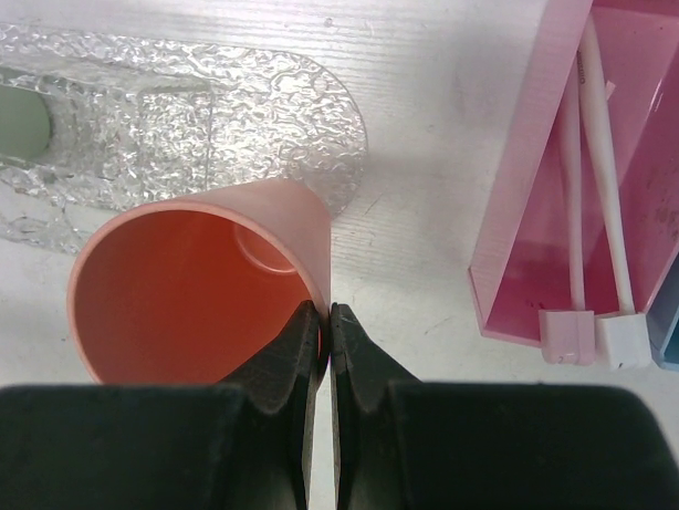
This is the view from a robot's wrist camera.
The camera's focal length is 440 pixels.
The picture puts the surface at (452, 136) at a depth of 10.4 in.
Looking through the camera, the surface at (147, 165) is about 11.7 in away.
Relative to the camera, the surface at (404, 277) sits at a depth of 11.9 in.
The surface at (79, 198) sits 12.5 in from the camera.
